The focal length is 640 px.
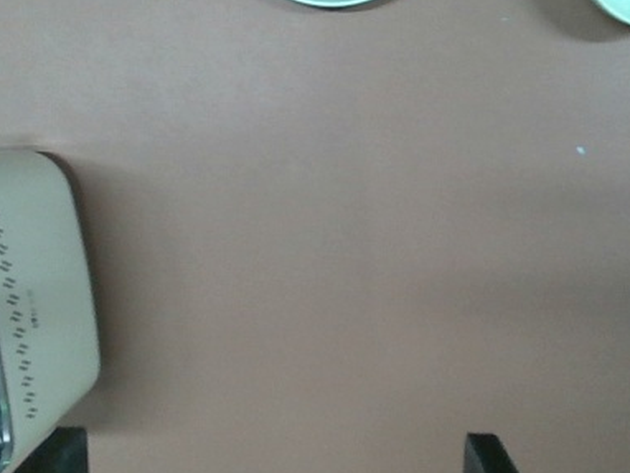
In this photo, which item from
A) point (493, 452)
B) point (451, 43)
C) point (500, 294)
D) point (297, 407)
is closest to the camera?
point (493, 452)

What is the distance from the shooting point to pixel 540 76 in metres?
0.55

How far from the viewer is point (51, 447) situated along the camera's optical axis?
0.450 feet

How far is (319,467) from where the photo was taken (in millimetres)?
642

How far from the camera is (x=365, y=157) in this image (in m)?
0.58

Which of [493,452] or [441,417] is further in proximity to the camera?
[441,417]

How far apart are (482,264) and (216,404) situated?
0.29 m

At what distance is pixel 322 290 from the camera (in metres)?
0.61

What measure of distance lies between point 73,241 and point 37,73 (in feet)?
0.54

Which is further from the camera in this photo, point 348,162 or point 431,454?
point 431,454

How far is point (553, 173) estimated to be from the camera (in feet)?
1.86

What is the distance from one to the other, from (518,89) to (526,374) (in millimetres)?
264

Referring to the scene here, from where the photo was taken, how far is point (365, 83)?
0.57 m

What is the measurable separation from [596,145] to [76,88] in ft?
1.56

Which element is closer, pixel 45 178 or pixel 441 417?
pixel 45 178

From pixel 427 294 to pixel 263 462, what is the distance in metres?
0.24

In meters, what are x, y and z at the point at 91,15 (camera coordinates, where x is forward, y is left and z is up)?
(0.581, 0.205, 0.203)

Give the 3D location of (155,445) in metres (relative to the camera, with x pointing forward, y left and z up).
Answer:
(0.655, 0.163, -0.214)

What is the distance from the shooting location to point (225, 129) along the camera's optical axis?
0.59m

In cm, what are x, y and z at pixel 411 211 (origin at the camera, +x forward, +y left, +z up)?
(58.6, -8.8, 2.3)

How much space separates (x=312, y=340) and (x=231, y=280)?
0.10 metres

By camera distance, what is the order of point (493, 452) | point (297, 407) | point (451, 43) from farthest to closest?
point (297, 407), point (451, 43), point (493, 452)

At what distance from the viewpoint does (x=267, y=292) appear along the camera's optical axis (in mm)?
613
